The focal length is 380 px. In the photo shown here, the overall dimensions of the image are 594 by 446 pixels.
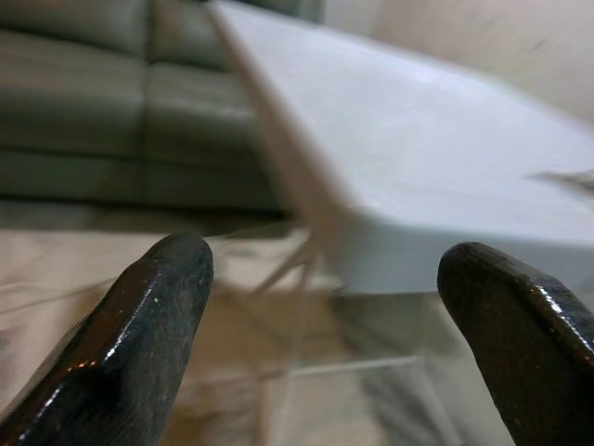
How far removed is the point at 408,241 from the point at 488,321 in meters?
0.09

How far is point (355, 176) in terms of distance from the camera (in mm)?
199

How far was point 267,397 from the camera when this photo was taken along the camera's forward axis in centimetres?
87.5

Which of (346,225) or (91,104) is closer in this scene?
(346,225)

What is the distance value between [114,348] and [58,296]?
104.1 centimetres

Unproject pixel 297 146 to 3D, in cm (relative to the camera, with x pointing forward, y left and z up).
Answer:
(23.9, 0.3, 4.8)

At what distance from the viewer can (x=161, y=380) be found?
0.231 feet

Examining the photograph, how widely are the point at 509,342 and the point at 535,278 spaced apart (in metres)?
0.01

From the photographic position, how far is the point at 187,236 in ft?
0.31

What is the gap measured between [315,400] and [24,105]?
97.0cm

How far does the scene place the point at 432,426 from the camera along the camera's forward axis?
0.91 metres

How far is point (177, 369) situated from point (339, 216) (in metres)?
0.11

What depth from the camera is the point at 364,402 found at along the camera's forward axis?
914 millimetres

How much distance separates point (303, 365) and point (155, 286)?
94.6 cm

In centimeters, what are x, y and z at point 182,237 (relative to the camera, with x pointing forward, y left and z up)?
(9.4, 3.0, -0.4)

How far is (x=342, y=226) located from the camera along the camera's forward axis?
176 millimetres

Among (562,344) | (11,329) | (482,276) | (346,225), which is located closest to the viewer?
(562,344)

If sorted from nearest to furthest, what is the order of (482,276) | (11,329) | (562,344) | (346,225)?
1. (562,344)
2. (482,276)
3. (346,225)
4. (11,329)

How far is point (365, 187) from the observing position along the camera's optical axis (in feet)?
0.62

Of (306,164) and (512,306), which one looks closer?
(512,306)

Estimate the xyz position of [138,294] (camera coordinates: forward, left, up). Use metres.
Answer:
(0.066, 0.029, -0.013)

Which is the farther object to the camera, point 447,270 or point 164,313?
point 447,270

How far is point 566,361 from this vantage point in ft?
0.20
